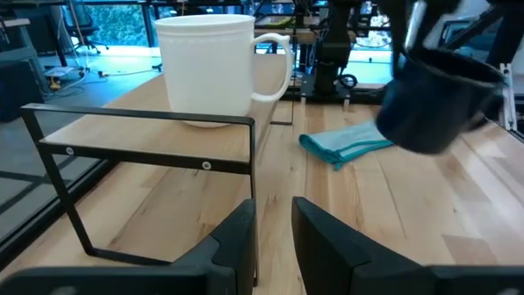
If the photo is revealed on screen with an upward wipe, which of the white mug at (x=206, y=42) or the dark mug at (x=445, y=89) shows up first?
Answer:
the dark mug
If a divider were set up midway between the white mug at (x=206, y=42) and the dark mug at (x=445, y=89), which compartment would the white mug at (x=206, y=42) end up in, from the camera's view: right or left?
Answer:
left
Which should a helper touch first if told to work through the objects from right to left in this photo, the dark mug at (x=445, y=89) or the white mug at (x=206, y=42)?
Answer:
the dark mug
